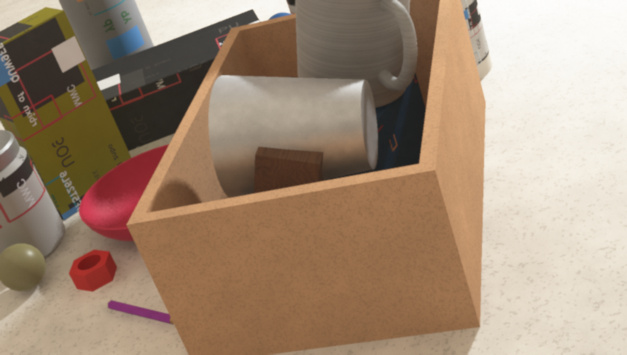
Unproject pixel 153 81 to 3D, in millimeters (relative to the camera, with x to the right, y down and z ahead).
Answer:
(-159, -95, 1004)

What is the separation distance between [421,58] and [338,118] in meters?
0.223

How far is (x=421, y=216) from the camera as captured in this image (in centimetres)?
60.1

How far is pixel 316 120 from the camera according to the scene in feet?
2.188

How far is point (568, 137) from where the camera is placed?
31.46 inches

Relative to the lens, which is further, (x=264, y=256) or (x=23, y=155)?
(x=23, y=155)

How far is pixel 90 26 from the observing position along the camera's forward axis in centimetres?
107.8

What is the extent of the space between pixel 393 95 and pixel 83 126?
319 mm

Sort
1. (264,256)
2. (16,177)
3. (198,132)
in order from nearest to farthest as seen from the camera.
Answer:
(264,256), (198,132), (16,177)

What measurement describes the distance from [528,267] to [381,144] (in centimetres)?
15.4

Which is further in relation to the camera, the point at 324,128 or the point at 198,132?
the point at 198,132

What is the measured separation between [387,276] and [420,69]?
290 millimetres

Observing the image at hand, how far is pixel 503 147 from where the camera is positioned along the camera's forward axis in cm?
81.6

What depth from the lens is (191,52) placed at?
3.417ft

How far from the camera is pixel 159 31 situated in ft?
4.335

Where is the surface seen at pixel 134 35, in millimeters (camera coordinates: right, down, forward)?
(-195, -154, 1098)

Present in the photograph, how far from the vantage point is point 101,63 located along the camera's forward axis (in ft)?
3.613
